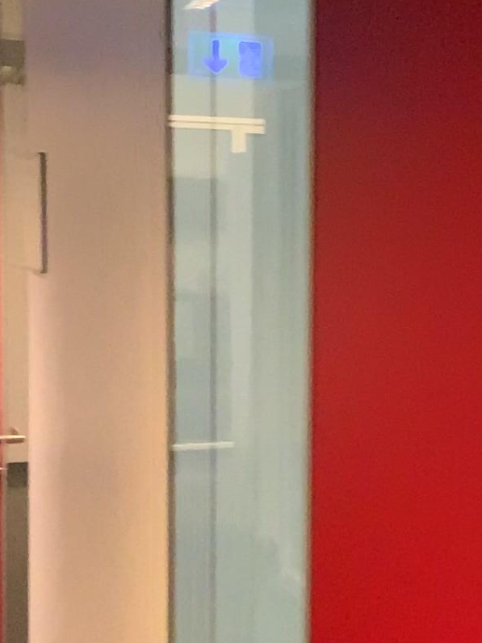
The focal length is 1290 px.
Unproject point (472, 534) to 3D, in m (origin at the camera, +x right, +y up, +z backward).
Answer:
(0.12, -0.11, -0.68)

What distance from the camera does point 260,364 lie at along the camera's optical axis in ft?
4.45

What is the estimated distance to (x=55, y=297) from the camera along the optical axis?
1.86 m

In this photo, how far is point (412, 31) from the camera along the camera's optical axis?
736 mm

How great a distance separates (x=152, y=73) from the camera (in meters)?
1.61

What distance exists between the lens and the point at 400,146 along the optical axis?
75 centimetres

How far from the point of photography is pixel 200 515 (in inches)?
53.8

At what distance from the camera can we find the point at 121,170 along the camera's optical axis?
1692 millimetres

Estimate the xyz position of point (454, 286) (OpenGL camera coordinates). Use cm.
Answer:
(12, 2, -69)

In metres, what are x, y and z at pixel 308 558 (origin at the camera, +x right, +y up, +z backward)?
(0.05, -0.17, -0.90)

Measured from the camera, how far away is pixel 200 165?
1.35 meters

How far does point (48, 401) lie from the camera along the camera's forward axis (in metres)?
1.91
